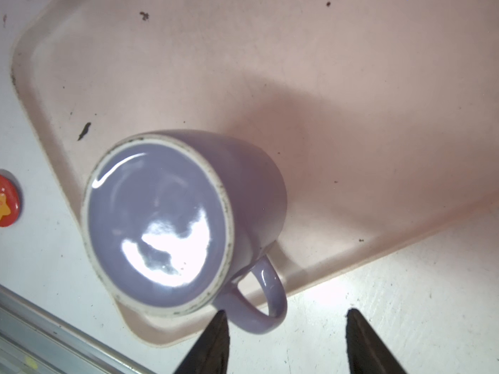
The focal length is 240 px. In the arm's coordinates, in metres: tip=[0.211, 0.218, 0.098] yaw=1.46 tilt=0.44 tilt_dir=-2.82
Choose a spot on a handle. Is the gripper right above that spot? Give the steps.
Handle: at (257, 322)
Spot straight below the gripper: (303, 251)
Error right in the picture: about -0.017 m
Error up in the picture: about -0.018 m
Picture right, in the arm's axes = (cos(yaw), sin(yaw)) = (cos(1.46), sin(1.46)) = (0.111, 0.994)
Picture up, in the arm's axes = (-sin(yaw), cos(yaw)) = (-0.994, 0.111)
Move = error right * picture right + error up * picture up = -0.017 * (0.111, 0.994) + (-0.018) * (-0.994, 0.111) = (0.016, -0.019) m
New position = tip + move = (0.211, 0.218) + (0.016, -0.019) = (0.227, 0.199) m
Length of the move = sqrt(0.016^2 + (-0.019)^2) = 0.025 m
Lined up (within 0.02 m)? 0.025 >= 0.02, so no
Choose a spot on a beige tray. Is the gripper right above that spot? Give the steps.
Beige tray: at (418, 94)
Spot straight below the gripper: (303, 251)
Error right in the picture: about 0.075 m
Error up in the picture: about 0.101 m
Picture right, in the arm's axes = (cos(yaw), sin(yaw)) = (cos(1.46), sin(1.46)) = (0.111, 0.994)
Picture up, in the arm's axes = (-sin(yaw), cos(yaw)) = (-0.994, 0.111)
Move = error right * picture right + error up * picture up = 0.075 * (0.111, 0.994) + 0.101 * (-0.994, 0.111) = (-0.092, 0.086) m
New position = tip + move = (0.211, 0.218) + (-0.092, 0.086) = (0.119, 0.304) m
Length of the move = sqrt((-0.092)^2 + 0.086^2) = 0.126 m
Lined up (within 0.02 m)? 0.126 >= 0.02, so no
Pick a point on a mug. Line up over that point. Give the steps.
Mug: at (184, 204)
Spot straight below the gripper: (303, 251)
Error right in the picture: about -0.039 m
Error up in the picture: about 0.043 m
Picture right, in the arm's axes = (cos(yaw), sin(yaw)) = (cos(1.46), sin(1.46)) = (0.111, 0.994)
Picture up, in the arm's axes = (-sin(yaw), cos(yaw)) = (-0.994, 0.111)
Move = error right * picture right + error up * picture up = -0.039 * (0.111, 0.994) + 0.043 * (-0.994, 0.111) = (-0.047, -0.034) m
New position = tip + move = (0.211, 0.218) + (-0.047, -0.034) = (0.164, 0.184) m
Length of the move = sqrt((-0.047)^2 + (-0.034)^2) = 0.058 m
Already lined up (within 0.02 m)? 0.058 >= 0.02, so no
